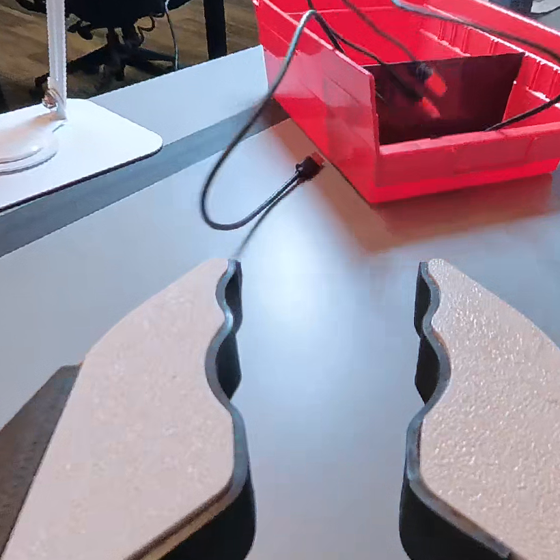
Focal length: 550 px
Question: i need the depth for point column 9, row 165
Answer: Around 19 inches

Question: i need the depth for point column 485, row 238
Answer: Around 16 inches

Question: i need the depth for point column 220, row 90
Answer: Around 25 inches

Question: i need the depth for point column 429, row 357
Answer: Around 4 inches

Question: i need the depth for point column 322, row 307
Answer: Around 14 inches

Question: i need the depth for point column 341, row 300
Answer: Around 14 inches

